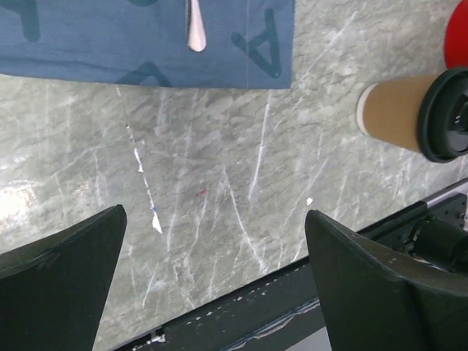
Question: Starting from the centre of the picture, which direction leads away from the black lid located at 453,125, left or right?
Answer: left

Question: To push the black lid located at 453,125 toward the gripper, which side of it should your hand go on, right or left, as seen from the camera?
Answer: right

